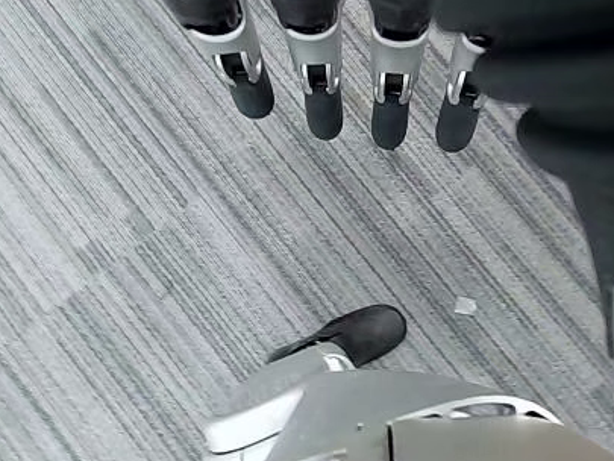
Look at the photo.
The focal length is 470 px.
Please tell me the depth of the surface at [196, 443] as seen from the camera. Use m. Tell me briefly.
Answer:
The surface at [196, 443] is at a depth of 0.603m.
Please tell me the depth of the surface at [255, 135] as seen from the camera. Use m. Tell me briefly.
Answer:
The surface at [255, 135] is at a depth of 0.647m.
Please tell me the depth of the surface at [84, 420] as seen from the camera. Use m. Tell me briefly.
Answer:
The surface at [84, 420] is at a depth of 0.627m.
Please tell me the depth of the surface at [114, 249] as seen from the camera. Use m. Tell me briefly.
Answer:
The surface at [114, 249] is at a depth of 0.654m.
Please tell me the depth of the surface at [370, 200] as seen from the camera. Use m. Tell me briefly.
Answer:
The surface at [370, 200] is at a depth of 0.613m.
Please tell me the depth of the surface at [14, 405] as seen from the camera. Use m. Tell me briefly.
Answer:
The surface at [14, 405] is at a depth of 0.642m.
